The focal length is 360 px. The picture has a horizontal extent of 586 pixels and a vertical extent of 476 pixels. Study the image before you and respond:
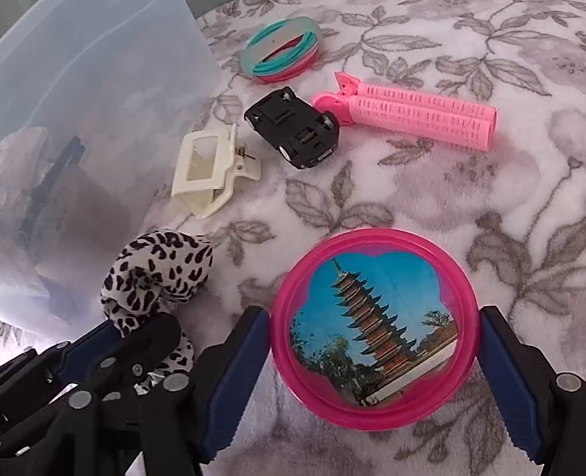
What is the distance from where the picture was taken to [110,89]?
0.197 m

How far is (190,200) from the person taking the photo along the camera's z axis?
0.211 m

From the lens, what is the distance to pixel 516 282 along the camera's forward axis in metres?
0.130

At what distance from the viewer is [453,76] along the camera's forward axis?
19.6 centimetres

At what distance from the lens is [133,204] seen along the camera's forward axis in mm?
237

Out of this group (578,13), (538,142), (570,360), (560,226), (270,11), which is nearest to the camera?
(570,360)

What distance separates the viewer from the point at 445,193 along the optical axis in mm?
162

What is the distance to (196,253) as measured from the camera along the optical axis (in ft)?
0.563

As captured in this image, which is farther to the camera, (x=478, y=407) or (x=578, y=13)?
(x=578, y=13)

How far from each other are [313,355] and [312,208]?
9.4 cm

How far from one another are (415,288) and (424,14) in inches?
9.91

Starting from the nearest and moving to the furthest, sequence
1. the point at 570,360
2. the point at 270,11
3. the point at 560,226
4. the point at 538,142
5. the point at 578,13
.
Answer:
the point at 570,360, the point at 560,226, the point at 538,142, the point at 578,13, the point at 270,11

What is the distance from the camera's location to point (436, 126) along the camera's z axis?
6.47 inches

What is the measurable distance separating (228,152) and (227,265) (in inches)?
2.67

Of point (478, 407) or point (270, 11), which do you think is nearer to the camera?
point (478, 407)

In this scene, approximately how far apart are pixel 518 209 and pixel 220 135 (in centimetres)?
17.9

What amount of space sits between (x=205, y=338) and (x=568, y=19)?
35.0 cm

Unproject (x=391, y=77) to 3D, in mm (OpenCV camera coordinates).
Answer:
(63, -108, 215)

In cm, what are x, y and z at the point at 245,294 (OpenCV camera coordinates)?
(-2.5, 2.9, 18.2)

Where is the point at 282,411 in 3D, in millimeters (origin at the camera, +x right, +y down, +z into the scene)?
(-8, 77, 147)

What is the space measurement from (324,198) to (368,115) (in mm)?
53

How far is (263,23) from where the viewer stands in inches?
12.98

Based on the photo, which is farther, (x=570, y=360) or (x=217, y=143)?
(x=217, y=143)
